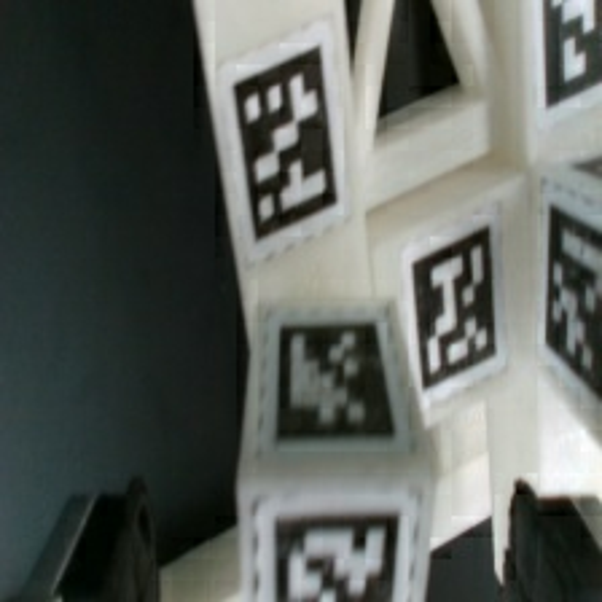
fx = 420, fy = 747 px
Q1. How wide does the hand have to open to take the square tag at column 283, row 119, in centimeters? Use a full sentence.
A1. To grasp the square tag at column 283, row 119, the gripper must open about 2.5cm.

